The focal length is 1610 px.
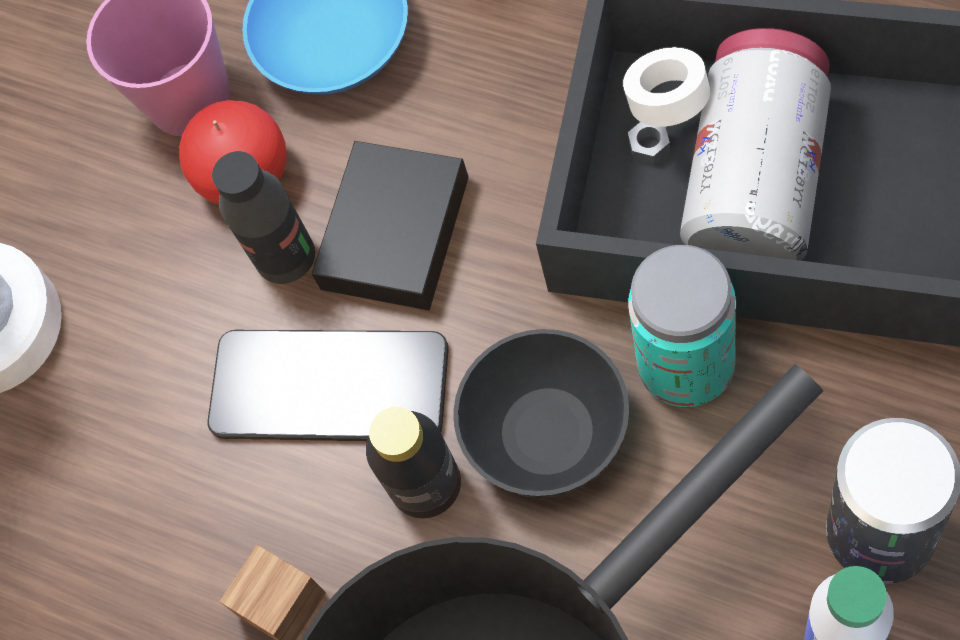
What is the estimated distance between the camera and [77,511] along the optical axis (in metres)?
1.068

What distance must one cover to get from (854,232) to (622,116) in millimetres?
180

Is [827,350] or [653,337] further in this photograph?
[827,350]

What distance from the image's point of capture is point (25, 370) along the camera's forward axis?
109.9 cm

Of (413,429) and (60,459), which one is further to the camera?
(60,459)

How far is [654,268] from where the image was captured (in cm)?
94.3

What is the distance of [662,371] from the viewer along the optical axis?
38.62 inches

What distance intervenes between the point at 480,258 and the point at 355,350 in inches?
4.19

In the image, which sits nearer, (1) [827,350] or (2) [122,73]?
(1) [827,350]

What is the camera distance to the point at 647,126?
1.100 m

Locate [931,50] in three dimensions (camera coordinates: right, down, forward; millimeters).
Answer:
(297, -177, 1062)

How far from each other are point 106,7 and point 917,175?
1.851 ft

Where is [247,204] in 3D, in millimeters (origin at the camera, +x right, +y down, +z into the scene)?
(-147, -73, 1019)

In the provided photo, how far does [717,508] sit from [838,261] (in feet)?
0.608

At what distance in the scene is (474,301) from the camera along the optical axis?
3.564 feet

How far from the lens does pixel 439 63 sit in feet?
3.818

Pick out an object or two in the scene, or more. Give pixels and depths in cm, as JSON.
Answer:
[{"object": "bowl", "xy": [322, 41], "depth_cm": 118.1}, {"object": "jar", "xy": [683, 325], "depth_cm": 92.7}]

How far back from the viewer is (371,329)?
108.9cm
